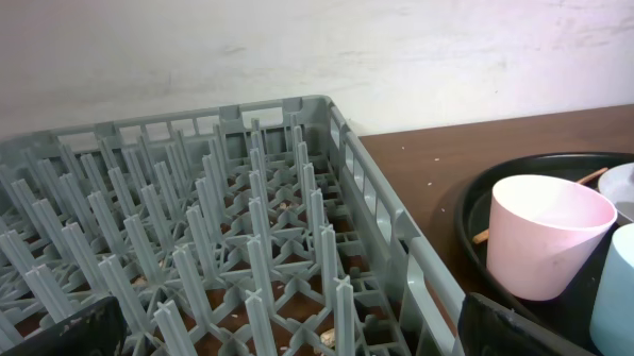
> Does hugging the left side of the frame give less or more clearance from the pink cup at (552,253) than hugging the right side?
A: less
B: more
B
> A caption banner slides in from one edge of the photo. From which edge, bottom or top, must it come to cover the pink cup at (552,253) before the light-blue cup at (611,328)?
A: top
B: bottom
A
> Suppose the picture is rotated 270 degrees clockwise. Is the light-blue cup at (611,328) then in the top or bottom half?
A: top
B: bottom
A
